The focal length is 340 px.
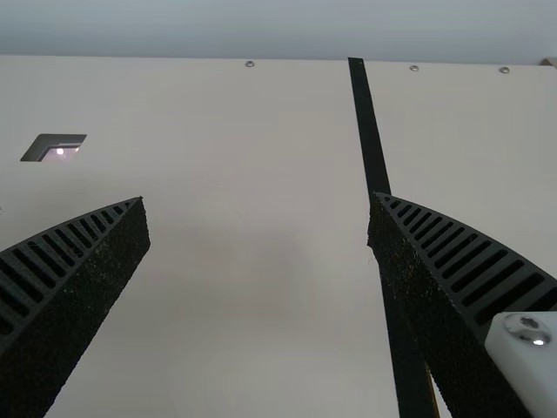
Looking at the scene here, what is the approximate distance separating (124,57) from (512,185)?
1.927 feet

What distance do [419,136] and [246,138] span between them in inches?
8.59

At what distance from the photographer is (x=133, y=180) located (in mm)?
382

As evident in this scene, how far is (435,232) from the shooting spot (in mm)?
93

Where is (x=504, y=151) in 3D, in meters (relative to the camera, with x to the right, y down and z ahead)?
(0.276, -0.070, 0.415)

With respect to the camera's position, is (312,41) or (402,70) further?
(312,41)

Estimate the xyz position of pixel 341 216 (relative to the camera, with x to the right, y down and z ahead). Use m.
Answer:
(0.064, 0.008, 0.352)

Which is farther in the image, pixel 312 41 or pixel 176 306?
pixel 312 41

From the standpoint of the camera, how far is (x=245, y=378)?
0.839ft

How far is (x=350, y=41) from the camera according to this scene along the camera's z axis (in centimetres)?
57.1

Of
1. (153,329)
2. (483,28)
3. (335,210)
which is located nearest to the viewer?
(153,329)

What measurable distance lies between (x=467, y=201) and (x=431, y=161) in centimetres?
6.6

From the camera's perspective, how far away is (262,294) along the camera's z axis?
11.74 inches

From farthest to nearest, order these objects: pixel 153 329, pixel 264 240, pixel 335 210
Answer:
pixel 335 210
pixel 264 240
pixel 153 329

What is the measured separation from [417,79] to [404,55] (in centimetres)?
10.1

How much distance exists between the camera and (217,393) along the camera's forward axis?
25.0 centimetres

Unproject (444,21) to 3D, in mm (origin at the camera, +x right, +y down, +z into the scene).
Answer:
(265, -300, 542)

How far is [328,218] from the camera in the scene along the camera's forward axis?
0.351 meters

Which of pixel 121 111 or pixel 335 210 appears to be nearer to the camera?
pixel 335 210

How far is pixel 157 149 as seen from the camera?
41.6 cm

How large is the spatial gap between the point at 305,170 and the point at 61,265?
327 millimetres

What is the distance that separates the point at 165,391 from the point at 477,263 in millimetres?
247

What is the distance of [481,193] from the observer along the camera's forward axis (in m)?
0.372
